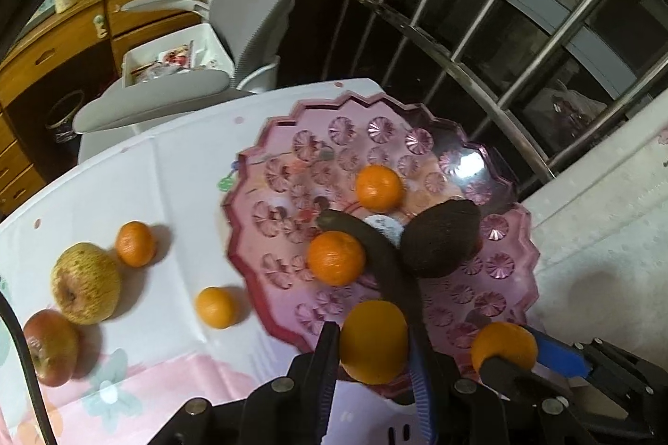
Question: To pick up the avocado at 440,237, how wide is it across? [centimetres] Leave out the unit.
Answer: 5

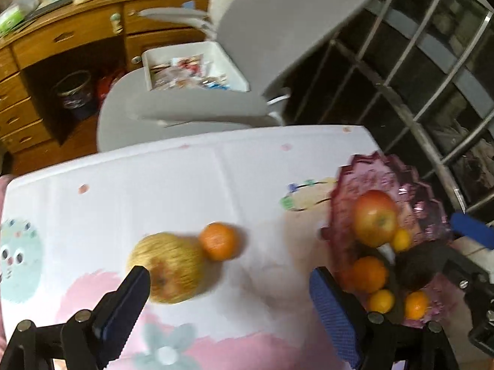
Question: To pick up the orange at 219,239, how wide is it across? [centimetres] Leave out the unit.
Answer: 4

